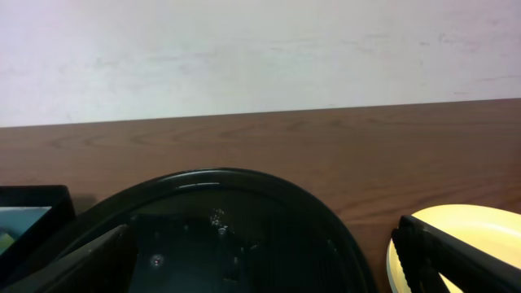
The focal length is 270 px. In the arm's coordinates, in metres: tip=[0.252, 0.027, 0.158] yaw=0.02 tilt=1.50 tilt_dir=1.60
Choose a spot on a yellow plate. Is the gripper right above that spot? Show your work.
Yellow plate: pixel (483, 226)
Going straight down, the gripper lands: below the image
Error right in the image ≈ 0.220 m
Error up in the image ≈ 0.133 m
Image right, in the arm's axes = (cos(yaw), sin(yaw)) = (cos(0.02), sin(0.02)) = (1.000, 0.020)
Image up, in the arm's axes = (-sin(yaw), cos(yaw)) = (-0.020, 1.000)
Move = error right · image right + error up · image up = 0.220 · (1.000, 0.020) + 0.133 · (-0.020, 1.000) = (0.217, 0.137) m
Goal = tip + move = (0.252, 0.027) + (0.217, 0.137) = (0.469, 0.164) m
Length of the move = √(0.217² + 0.137²) = 0.257 m
Lined up (within 0.02 m)? 0.257 ≥ 0.02, so no
